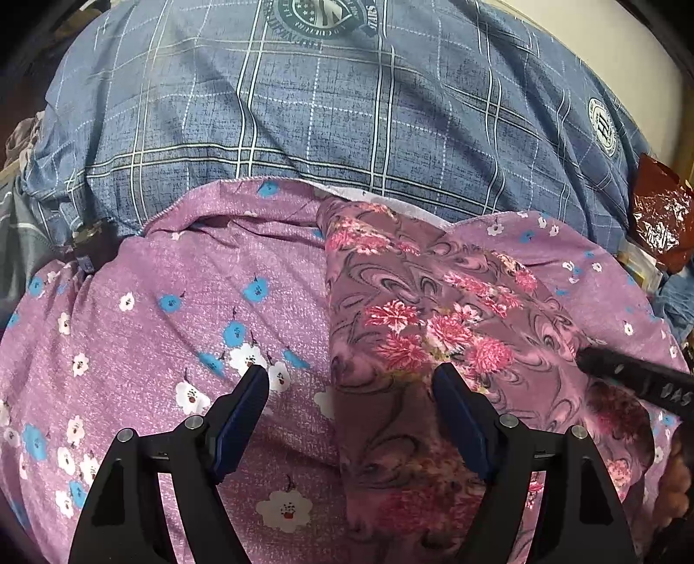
Given the spot at <419, 104> and the spot at <467, 291>, return the one closer to the camera. Answer: the spot at <467, 291>
Camera distance of the spot at <294, 166>? Round it. Answer: roughly 9 inches
Of the spot at <153, 384> and the spot at <269, 225>, which lies nearer to the camera? Answer: the spot at <153, 384>
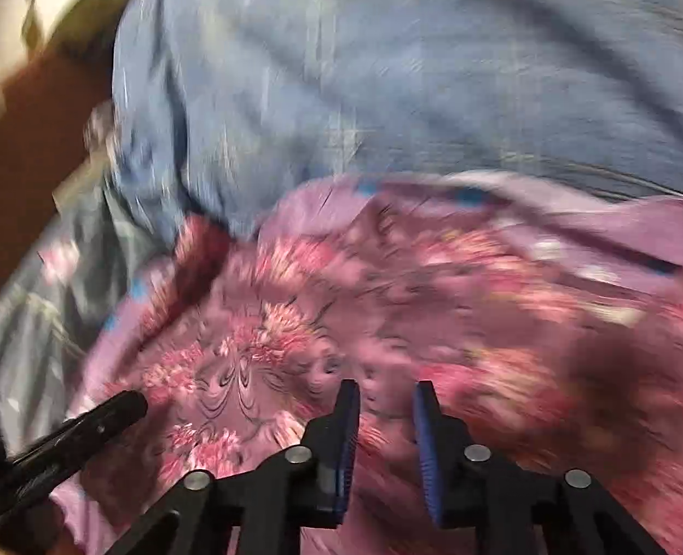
Given the spot at <294, 92> and the spot at <517, 122>, return the one closer to the camera. Answer: the spot at <517, 122>
Camera distance of the spot at <624, 120>? Round it. Answer: roughly 6 inches
Of the spot at <175, 370> and the spot at <623, 411>, which lies nearer to the camera? Answer: the spot at <623, 411>
